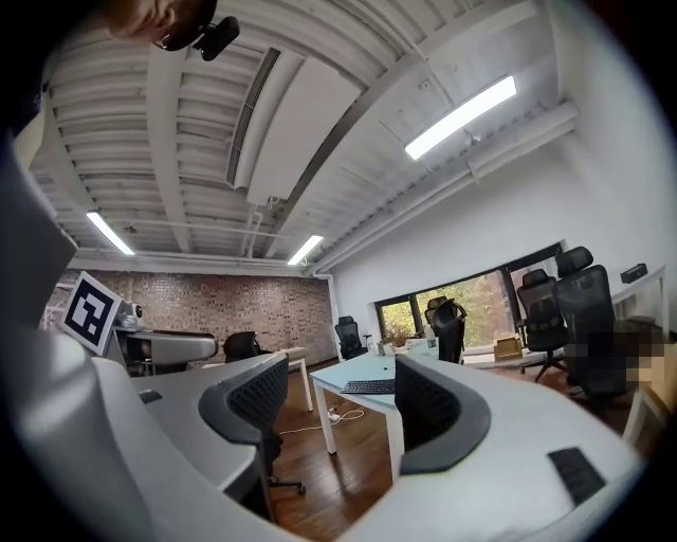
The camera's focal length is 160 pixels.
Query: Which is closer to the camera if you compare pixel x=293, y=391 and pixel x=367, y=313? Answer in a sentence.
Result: Of pixel x=293, y=391 and pixel x=367, y=313, the shallower in depth is pixel x=293, y=391.
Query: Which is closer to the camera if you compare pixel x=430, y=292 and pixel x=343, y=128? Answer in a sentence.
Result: Of pixel x=430, y=292 and pixel x=343, y=128, the shallower in depth is pixel x=343, y=128.
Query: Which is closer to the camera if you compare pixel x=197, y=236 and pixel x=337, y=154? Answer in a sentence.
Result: Of pixel x=197, y=236 and pixel x=337, y=154, the shallower in depth is pixel x=337, y=154.
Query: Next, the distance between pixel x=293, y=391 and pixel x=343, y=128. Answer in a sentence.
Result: Pixel x=293, y=391 and pixel x=343, y=128 sit about 3.77 m from each other.
